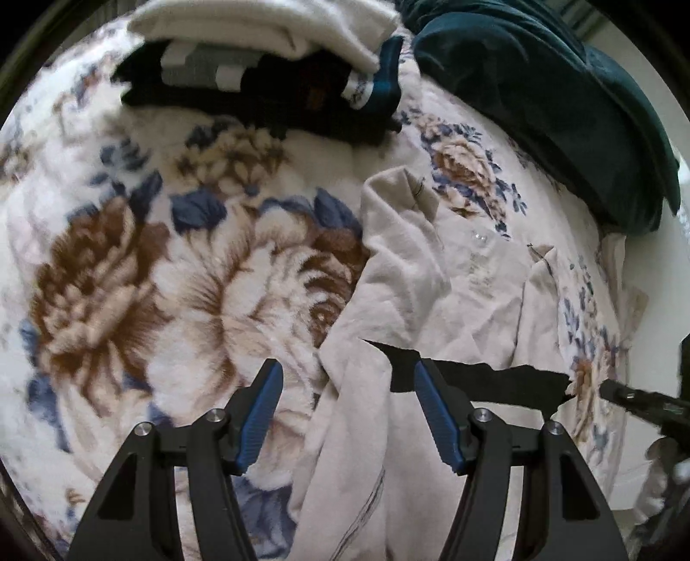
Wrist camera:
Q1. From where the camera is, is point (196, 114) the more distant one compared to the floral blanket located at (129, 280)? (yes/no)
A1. Yes

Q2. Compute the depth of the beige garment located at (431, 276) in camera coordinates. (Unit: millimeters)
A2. Estimated at 182 millimeters.

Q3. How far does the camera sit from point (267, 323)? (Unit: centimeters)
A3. About 16 centimeters from the camera.

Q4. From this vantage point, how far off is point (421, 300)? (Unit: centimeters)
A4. I'd estimate 18 centimeters.

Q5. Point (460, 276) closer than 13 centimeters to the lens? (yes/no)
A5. No

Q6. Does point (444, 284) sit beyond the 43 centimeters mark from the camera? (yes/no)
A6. No

